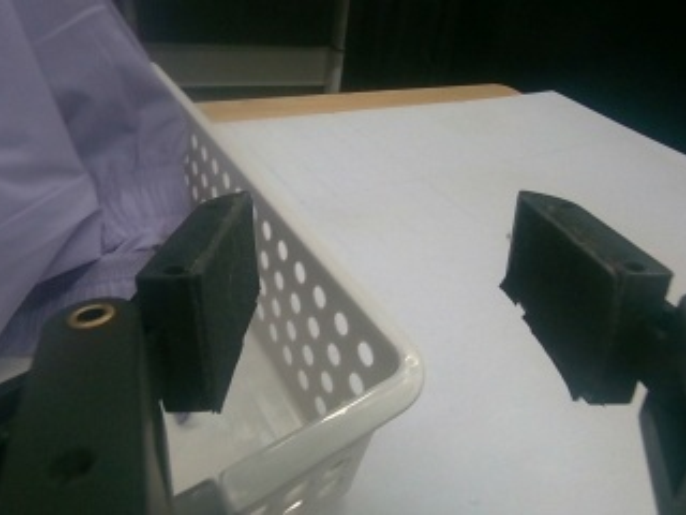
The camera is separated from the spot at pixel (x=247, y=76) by 1.73 m.
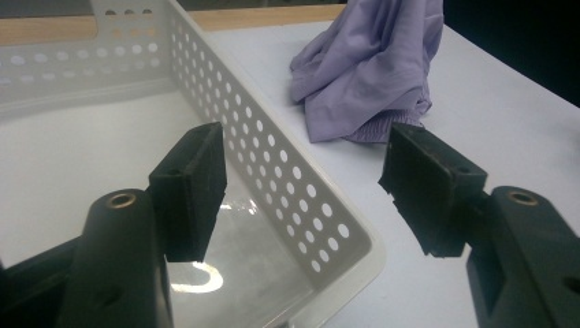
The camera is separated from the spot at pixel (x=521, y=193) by 0.07 m.
